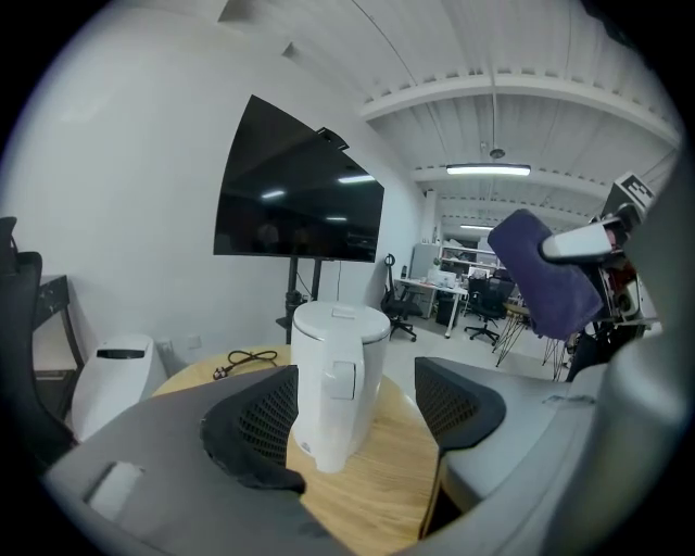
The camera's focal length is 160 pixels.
Prompt: How far is the spot at pixel (248, 316) from me, looking through this camera (centimeters)?
Response: 103 centimeters

Prompt: Answer this for the image: the spot at pixel (463, 243) closer to the camera than the spot at pixel (503, 290)?
Response: no

Prompt: How far is the spot at pixel (450, 320) to the spot at pixel (265, 143) (centimeters)?
Response: 324 centimeters

Prompt: Give me the depth of the spot at pixel (457, 264). Answer in centimeters.
Response: 427 centimeters

